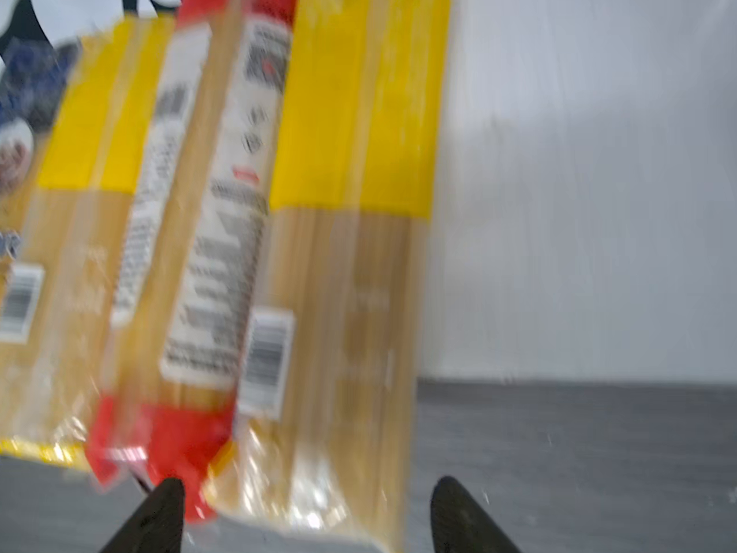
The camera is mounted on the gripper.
Need depth of the spot at pixel (x=504, y=377) from the camera. Use a full sentence.

The distance between the lens and the spot at pixel (x=504, y=377) is 167 millimetres.

Tell me the distance from the viewpoint to the shelved red bag at pixel (x=171, y=445). Use a full sentence.

The shelved red bag at pixel (x=171, y=445) is at a depth of 146 millimetres.

From the camera, how far is the outer yellow bag at pixel (x=351, y=224)? Use a full sentence.

The estimated depth of the outer yellow bag at pixel (x=351, y=224) from the camera is 162 millimetres.

how far away is the spot at pixel (x=292, y=281) from the camera in this shot
Tell me briefly.

The depth of the spot at pixel (x=292, y=281) is 159 millimetres.

